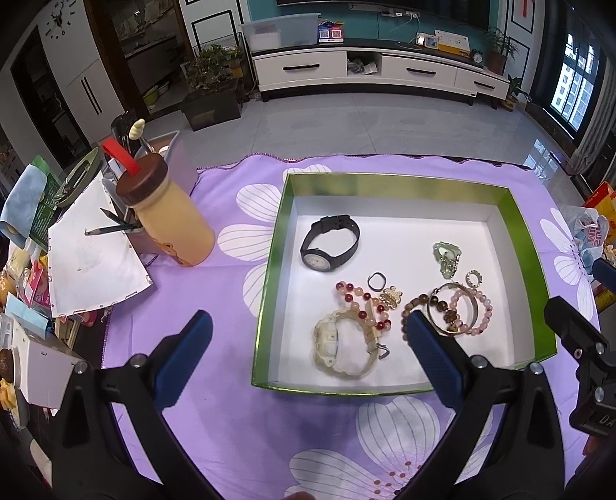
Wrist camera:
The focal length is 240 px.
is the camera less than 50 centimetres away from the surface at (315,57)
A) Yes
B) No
B) No
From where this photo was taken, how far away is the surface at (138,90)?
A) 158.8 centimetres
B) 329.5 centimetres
A) 158.8 centimetres
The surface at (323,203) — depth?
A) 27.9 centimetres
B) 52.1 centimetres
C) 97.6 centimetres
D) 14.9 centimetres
A) 27.9 centimetres
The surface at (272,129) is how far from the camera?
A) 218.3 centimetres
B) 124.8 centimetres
B) 124.8 centimetres
